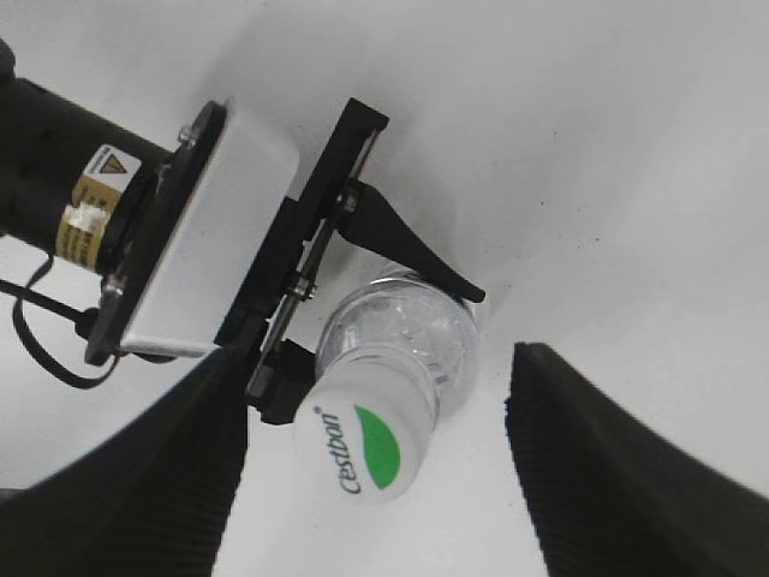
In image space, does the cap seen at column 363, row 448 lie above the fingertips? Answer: No.
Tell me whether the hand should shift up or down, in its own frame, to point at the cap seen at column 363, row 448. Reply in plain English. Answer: In the gripper's own frame, pointing straight at the cap seen at column 363, row 448 requires the gripper to move down.
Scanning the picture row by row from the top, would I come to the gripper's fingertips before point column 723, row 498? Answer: Yes.
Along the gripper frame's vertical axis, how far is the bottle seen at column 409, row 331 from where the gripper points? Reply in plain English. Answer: The gripper's vertical error to the bottle seen at column 409, row 331, expressed in its own frame, is 2.7 cm down.
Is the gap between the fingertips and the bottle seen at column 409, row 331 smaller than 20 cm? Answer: yes
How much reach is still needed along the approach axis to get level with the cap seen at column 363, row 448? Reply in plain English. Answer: In the gripper's forward direction, the gap from the tips to the cap seen at column 363, row 448 measures 0.7 cm.
